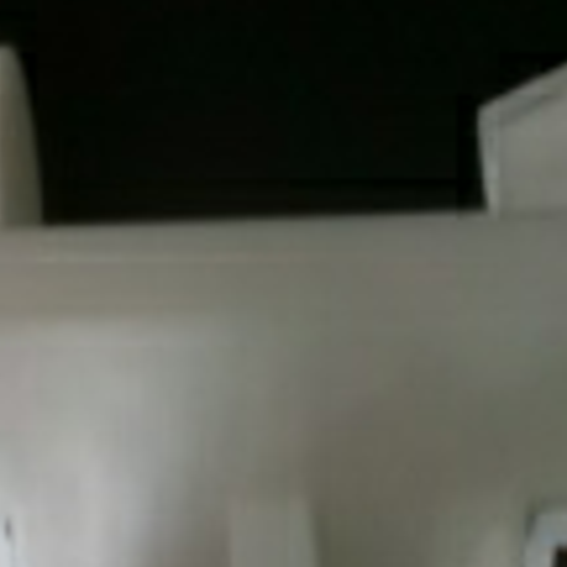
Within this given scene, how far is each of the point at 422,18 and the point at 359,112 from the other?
0.042 ft

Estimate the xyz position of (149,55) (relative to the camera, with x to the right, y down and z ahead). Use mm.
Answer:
(-22, -21, 133)

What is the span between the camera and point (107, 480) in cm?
7.3

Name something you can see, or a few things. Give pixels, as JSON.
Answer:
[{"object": "wall", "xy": [196, 364]}]

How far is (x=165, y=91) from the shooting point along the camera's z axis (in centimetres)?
13.4

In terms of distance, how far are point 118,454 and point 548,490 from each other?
0.127ft

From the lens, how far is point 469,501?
0.251 feet

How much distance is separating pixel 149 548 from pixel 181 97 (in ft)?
0.221

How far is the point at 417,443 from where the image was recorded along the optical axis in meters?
0.075

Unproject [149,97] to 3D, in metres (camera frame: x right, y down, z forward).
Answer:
(-0.022, -0.017, 0.134)

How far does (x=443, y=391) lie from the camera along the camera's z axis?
74 mm

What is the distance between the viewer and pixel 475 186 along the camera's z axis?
140mm

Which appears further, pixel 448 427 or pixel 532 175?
pixel 532 175

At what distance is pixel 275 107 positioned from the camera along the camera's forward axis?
5.35 inches

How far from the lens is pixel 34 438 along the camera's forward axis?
2.81 inches

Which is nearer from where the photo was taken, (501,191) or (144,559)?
(144,559)

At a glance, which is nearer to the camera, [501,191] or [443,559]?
[443,559]
